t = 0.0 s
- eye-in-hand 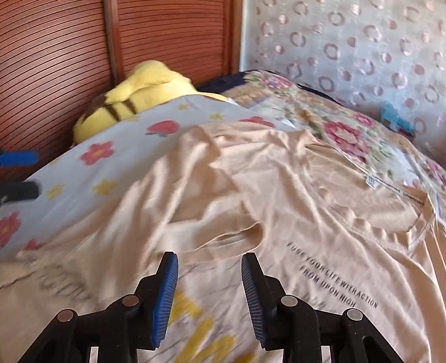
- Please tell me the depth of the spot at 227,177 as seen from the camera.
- approx. 20.7 cm
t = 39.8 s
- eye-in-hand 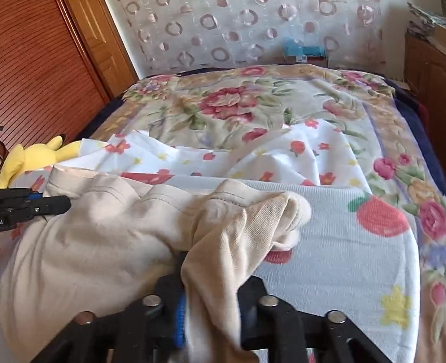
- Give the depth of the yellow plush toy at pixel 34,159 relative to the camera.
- approx. 56.7 cm
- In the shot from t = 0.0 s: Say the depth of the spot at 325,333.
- approx. 5.5 cm
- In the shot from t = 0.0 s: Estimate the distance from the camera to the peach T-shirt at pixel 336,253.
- approx. 15.3 cm
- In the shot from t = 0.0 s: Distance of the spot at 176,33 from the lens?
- approx. 83.7 cm
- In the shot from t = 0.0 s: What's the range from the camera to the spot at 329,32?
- approx. 139.2 cm
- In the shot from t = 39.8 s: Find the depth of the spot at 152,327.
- approx. 6.3 cm
